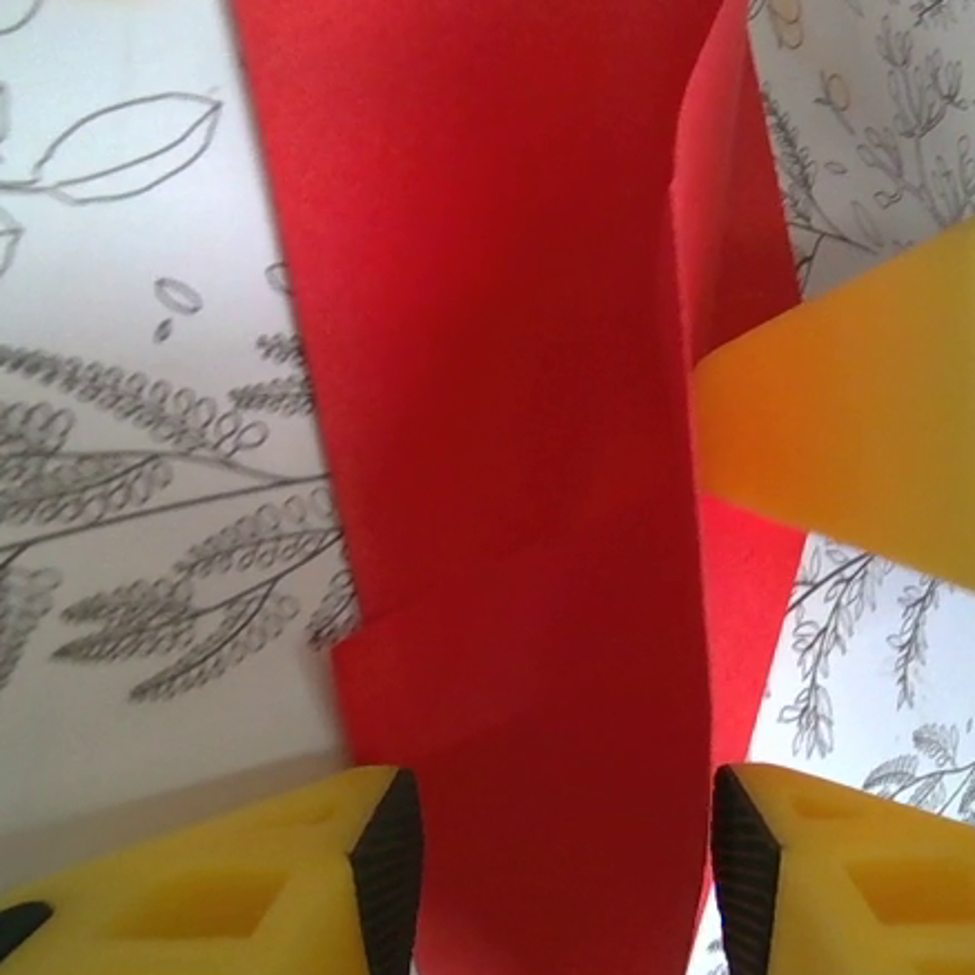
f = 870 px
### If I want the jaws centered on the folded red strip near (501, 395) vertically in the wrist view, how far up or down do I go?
up: 1.4 in

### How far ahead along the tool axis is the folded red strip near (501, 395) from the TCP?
1.2 in

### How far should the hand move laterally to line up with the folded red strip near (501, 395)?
left: 0.3 in

